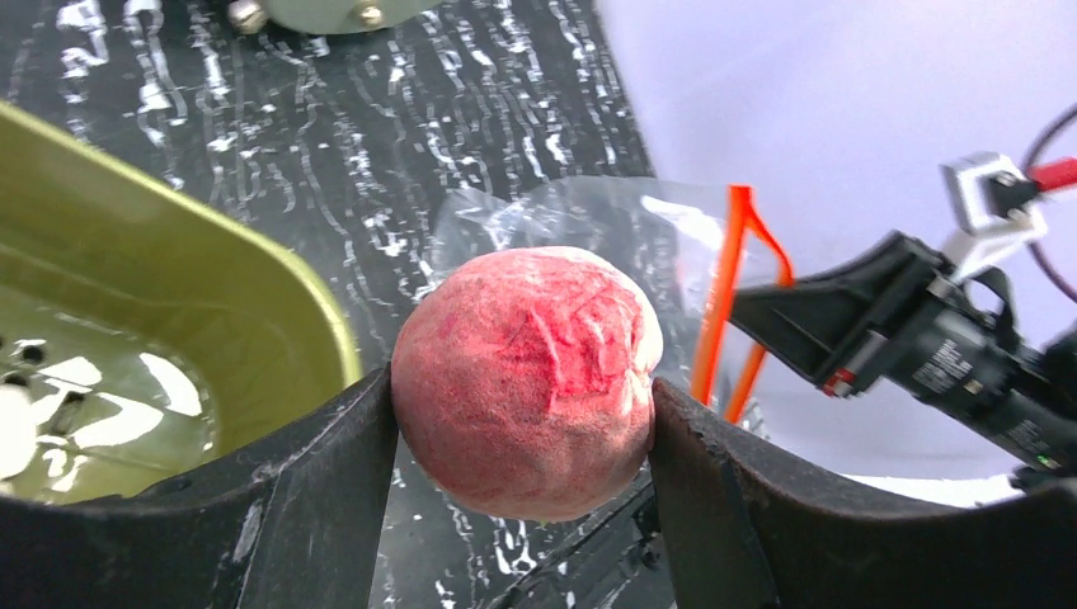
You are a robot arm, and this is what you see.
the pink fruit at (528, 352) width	0.056 meters
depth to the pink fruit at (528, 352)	0.109 meters
